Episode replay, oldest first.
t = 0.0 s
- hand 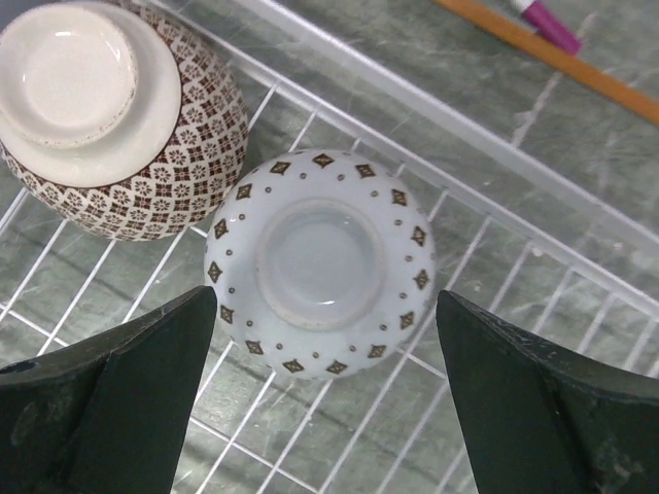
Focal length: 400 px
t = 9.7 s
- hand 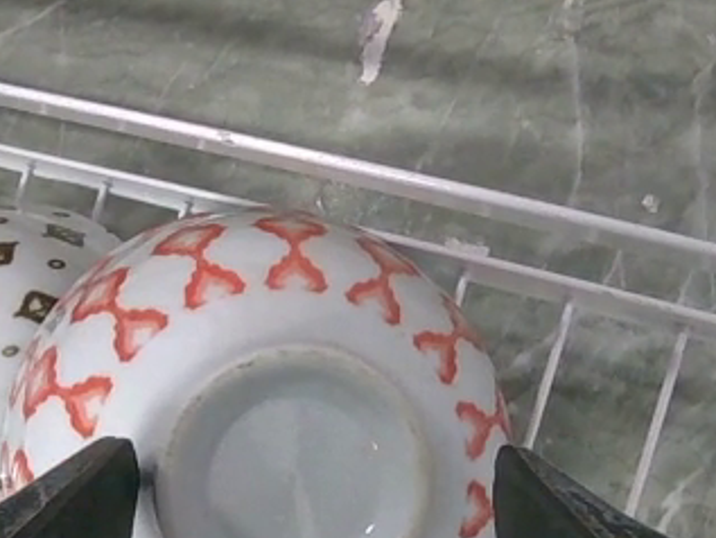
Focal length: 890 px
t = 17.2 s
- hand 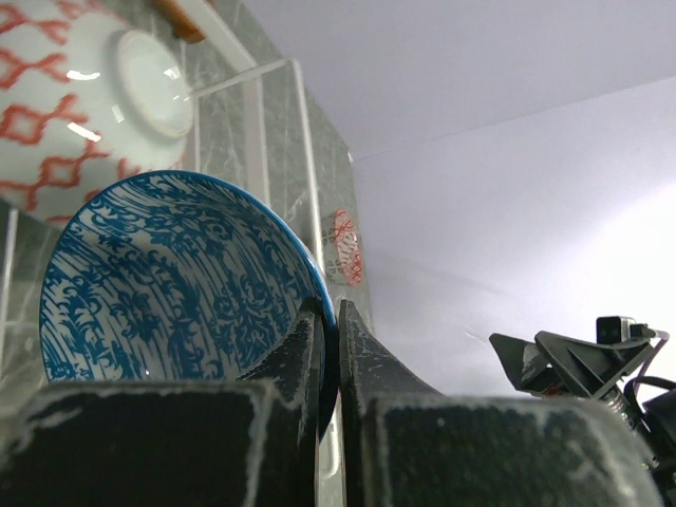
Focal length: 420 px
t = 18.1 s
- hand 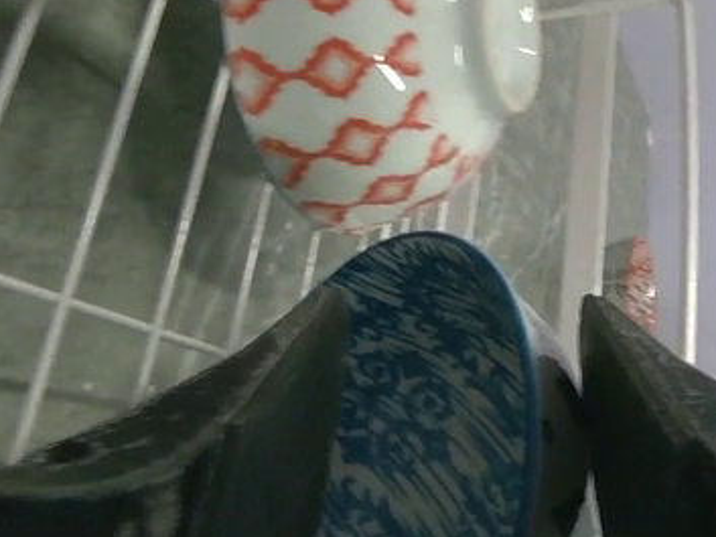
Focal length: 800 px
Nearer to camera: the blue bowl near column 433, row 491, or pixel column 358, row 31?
The blue bowl near column 433, row 491.

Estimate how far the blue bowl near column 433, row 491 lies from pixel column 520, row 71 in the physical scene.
0.130 meters.

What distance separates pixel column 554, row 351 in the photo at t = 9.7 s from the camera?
0.251 meters.

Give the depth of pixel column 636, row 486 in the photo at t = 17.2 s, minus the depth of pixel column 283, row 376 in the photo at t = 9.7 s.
-0.118 meters.

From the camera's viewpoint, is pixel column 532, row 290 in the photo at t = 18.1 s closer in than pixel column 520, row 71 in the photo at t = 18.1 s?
No.

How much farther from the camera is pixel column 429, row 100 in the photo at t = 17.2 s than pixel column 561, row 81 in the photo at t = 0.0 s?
0.579 meters.

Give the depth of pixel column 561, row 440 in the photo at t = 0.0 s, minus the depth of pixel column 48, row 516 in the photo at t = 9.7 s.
-0.042 meters.

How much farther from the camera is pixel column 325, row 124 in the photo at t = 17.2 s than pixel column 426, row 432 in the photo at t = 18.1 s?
0.709 meters.

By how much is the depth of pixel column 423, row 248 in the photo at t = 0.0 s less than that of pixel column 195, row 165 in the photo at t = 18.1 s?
0.095 meters.

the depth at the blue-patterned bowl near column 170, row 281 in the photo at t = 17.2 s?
0.174 meters.

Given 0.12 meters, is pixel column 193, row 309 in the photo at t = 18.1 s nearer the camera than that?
No.

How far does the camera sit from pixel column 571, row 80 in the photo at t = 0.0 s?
0.259 meters.

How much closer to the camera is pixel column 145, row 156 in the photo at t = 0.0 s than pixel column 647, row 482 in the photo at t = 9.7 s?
0.087 meters.

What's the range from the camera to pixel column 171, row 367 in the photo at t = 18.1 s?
0.252 meters.

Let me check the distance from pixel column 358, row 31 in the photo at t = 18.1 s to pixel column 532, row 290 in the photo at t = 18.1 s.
0.390 meters.

